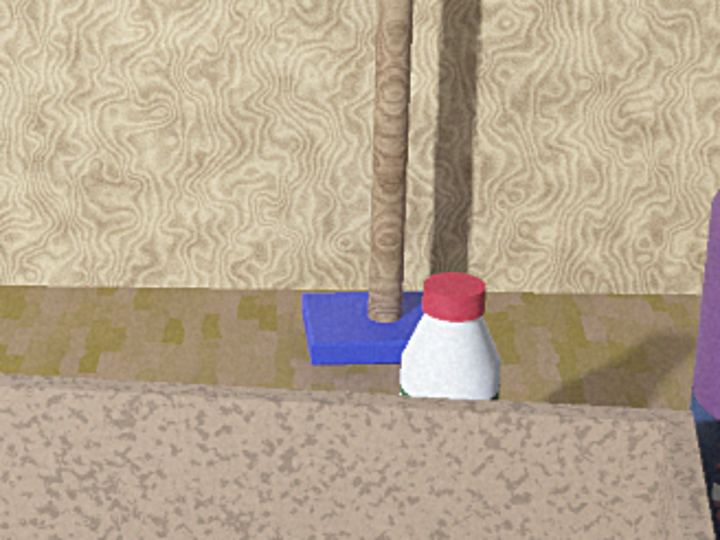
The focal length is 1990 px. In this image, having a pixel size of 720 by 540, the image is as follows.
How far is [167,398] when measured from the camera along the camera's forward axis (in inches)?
29.21

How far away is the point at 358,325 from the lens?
3.869 feet

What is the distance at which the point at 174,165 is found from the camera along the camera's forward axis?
123.1 cm

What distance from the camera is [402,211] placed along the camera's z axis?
116.2 cm

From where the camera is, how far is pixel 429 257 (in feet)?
4.131

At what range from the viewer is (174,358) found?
116.6cm

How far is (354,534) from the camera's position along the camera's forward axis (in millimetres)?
759

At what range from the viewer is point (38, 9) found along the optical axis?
119.1 cm

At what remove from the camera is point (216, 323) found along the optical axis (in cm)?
121.3
